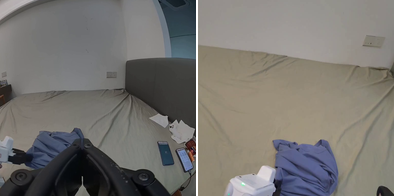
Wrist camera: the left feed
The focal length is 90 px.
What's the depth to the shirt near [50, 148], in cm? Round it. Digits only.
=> 31
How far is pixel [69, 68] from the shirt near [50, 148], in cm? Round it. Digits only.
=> 126
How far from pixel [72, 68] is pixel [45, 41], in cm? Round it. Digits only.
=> 69
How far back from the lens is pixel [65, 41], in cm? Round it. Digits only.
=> 118
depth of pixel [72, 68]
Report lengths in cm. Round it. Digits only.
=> 133
